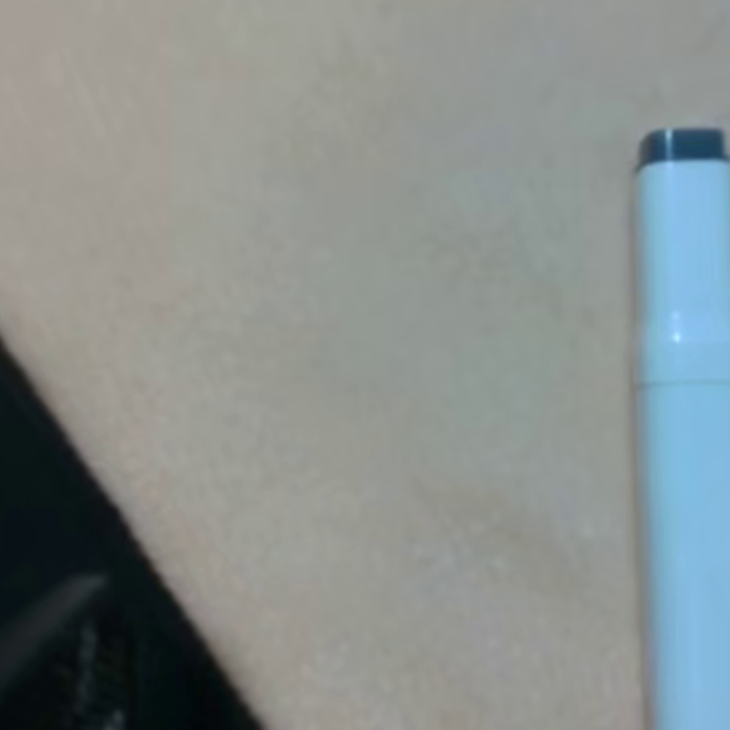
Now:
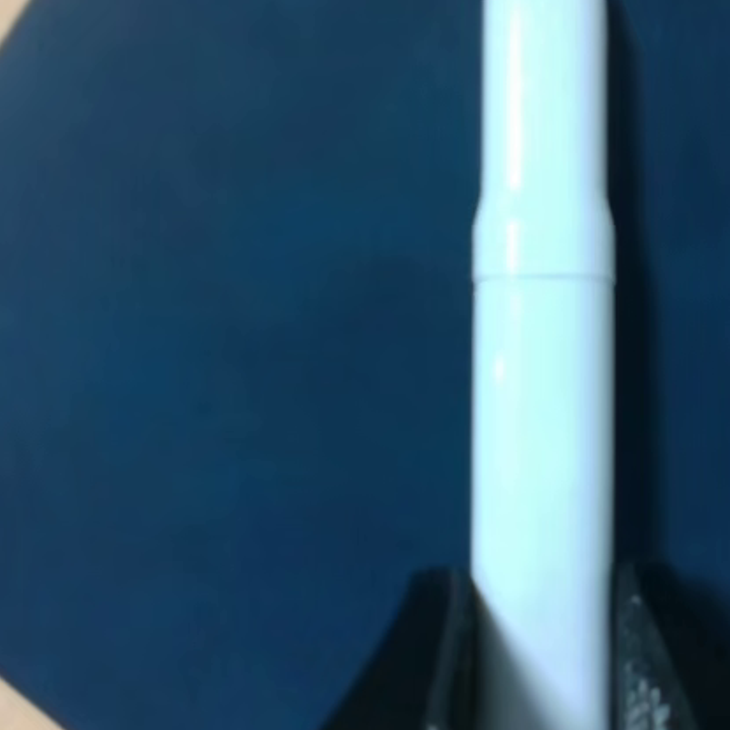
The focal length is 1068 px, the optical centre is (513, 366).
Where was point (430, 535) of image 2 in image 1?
out of view
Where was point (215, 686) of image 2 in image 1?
out of view
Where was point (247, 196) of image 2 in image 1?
out of view
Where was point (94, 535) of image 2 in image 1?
out of view
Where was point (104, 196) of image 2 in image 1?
out of view
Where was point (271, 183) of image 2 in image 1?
out of view
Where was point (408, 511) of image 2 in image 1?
out of view
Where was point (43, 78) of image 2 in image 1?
out of view
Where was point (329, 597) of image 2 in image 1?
out of view
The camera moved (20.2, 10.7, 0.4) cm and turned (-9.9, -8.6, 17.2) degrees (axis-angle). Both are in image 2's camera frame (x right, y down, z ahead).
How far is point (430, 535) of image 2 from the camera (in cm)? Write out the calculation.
In image 1: out of view, so can't triangulate
Depth by eye ≈ 13.7 cm
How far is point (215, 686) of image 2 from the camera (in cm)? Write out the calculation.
In image 1: out of view, so can't triangulate
Depth by eye ≈ 14.3 cm
